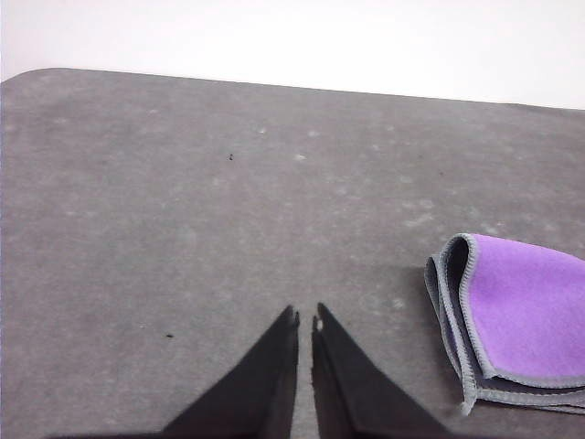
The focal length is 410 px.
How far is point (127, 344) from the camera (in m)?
0.246
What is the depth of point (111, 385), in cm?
22.4
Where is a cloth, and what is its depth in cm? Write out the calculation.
Location: (526, 319)
Edges: (504, 239), (504, 403)
Size in the image = 403 − 239 = 164 px
True size ≈ 10.4 cm
Depth = focal length × true size / size in the image = 410 × 10.4 / 164 = 26.0 cm
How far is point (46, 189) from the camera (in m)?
0.374
